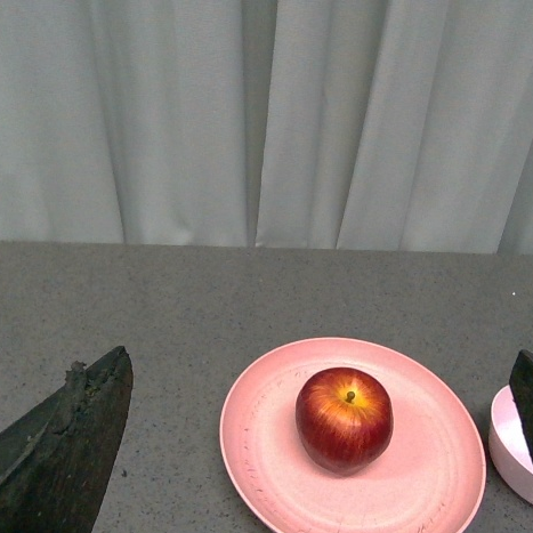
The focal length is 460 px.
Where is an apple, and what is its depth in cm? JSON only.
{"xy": [342, 405], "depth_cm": 35.8}
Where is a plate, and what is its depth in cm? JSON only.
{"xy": [417, 497], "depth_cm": 36.7}
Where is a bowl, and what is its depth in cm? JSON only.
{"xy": [508, 445], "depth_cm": 40.6}
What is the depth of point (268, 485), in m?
0.365
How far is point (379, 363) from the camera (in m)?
0.479
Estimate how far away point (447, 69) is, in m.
0.577
